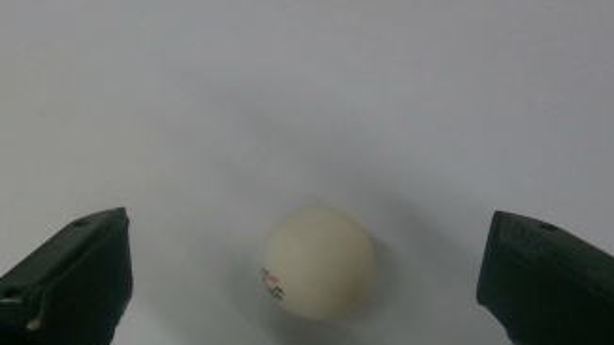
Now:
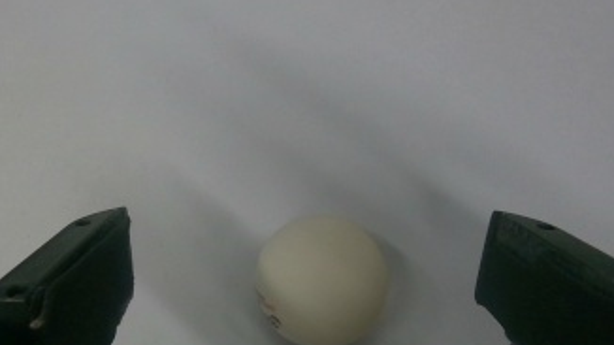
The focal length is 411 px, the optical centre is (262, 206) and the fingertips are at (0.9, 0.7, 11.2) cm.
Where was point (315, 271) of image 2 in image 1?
[312, 249]
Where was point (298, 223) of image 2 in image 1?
[296, 214]
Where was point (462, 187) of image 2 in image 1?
[449, 190]
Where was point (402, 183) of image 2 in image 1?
[393, 185]
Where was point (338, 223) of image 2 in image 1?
[332, 212]
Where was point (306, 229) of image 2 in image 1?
[303, 218]
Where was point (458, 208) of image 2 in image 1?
[450, 209]
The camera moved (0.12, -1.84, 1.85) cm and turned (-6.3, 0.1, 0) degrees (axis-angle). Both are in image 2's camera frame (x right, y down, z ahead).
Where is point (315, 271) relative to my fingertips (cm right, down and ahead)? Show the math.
Match in image 1: (312, 249)
Lens distortion: small
Corrected for the turn = (312, 249) rotated by (6.3, -0.1, 0) degrees = (311, 204)
Shift in y = 204 − 271 = -67 px
Pixels from centre = 204 − 206 = -2 px
Depth = (focal length × move down − pixels from centre × move ahead) ÷ shift = (411 × (-1.84) − (-2) × 1.85) ÷ (-67) = (-756.24 − (-3.7)) ÷ (-67) = -752.54 ÷ (-67) = 11.2 cm
Right of the camera = (x − centre x) × depth ÷ focal length = (315 − 262) × 11.2 ÷ 411 = 1.4 cm
Down from the camera = (y − centre y) × depth ÷ focal length = (271 − 206) × 11.2 ÷ 411 = 1.8 cm
From the fingertips = (right, down, depth) − fingertips = (1.4, 1.8, 11.2) − (0.9, 0.7, 11.2) = (0.5, 1.1, 0.0) cm
Would closing now pinch that exact spot? maybe
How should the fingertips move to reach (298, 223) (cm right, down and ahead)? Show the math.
Match in image 1: (296, 214)
Lens distortion: small
Corrected for the turn = (296, 214) rotated by (6.3, -0.1, 0) degrees = (295, 169)
Shift in y = 169 − 223 = -54 px
Pixels from centre = 169 − 206 = -37 px
Depth = (focal length × move down − pixels from centre × move ahead) ÷ shift = (411 × (-1.84) − (-37) × 1.85) ÷ (-54) = (-756.24 − (-68.45)) ÷ (-54) = -687.79 ÷ (-54) = 12.7 cm
Right of the camera = (x − centre x) × depth ÷ focal length = (298 − 262) × 12.7 ÷ 411 = 1.1 cm
Down from the camera = (y − centre y) × depth ÷ focal length = (223 − 206) × 12.7 ÷ 411 = 0.5 cm
From the fingertips = (right, down, depth) − fingertips = (1.1, 0.5, 12.7) − (0.9, 0.7, 11.2) = (0.2, -0.2, 1.5) cm
Would closing now pinch that exact spot? maybe
